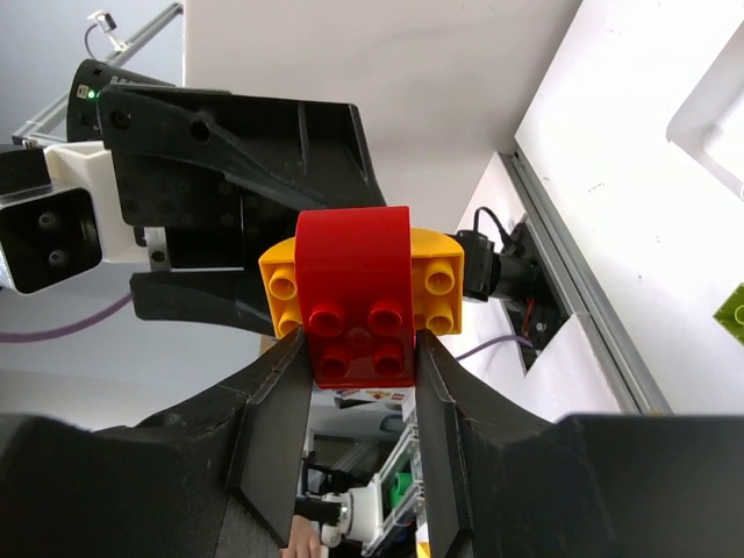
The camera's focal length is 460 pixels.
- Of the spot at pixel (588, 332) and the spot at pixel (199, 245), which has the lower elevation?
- the spot at pixel (588, 332)
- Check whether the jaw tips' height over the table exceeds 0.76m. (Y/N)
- N
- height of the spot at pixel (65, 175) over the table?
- 0.450m
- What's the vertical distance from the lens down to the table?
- 0.352m
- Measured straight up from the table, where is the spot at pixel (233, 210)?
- 0.374m
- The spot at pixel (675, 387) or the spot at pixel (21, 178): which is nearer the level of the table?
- the spot at pixel (675, 387)
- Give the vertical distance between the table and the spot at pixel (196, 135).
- 0.389m
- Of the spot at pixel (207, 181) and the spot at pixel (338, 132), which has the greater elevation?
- the spot at pixel (207, 181)
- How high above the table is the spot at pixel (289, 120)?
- 0.357m
